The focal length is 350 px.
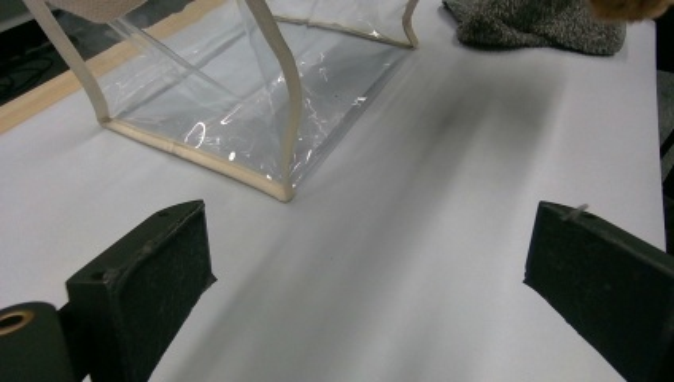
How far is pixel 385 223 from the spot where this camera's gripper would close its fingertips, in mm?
125

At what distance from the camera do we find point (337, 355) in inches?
7.18

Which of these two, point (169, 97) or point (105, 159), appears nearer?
point (105, 159)

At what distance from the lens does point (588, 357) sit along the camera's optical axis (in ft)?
0.58

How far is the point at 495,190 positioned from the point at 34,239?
1.077 feet

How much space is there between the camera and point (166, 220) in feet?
0.25

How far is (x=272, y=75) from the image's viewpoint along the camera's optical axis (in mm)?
354

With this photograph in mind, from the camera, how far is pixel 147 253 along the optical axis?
0.06 m

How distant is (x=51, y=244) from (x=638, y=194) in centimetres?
41.0

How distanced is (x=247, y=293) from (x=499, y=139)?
0.23 metres

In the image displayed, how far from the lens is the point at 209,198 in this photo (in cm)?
25.5

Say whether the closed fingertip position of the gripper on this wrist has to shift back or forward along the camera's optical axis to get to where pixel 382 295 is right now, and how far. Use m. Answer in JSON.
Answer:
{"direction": "forward", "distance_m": 0.090}

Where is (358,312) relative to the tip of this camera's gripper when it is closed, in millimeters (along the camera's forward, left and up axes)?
(84, -2, -63)

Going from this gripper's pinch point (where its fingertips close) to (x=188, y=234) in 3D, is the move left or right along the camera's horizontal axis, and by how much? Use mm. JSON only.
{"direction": "left", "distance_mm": 44}

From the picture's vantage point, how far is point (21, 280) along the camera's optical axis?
21.8 centimetres

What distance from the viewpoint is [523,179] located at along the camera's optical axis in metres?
0.25

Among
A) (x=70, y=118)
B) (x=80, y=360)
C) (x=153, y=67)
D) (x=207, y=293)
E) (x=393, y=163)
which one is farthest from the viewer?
(x=153, y=67)

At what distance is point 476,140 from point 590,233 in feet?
0.76

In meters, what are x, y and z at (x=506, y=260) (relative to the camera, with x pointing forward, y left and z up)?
(0.213, -0.106, -0.043)

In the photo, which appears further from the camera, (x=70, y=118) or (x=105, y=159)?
(x=70, y=118)

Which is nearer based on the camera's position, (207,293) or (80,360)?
(80,360)

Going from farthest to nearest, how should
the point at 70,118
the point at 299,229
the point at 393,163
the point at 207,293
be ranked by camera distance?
the point at 70,118
the point at 393,163
the point at 299,229
the point at 207,293

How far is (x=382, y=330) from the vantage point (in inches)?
7.46

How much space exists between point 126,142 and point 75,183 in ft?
0.17

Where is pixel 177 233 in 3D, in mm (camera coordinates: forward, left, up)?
(74, 34, -9)

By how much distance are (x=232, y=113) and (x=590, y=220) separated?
0.30 m

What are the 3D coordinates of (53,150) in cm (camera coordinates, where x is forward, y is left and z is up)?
(29.7, 24.5, 3.5)
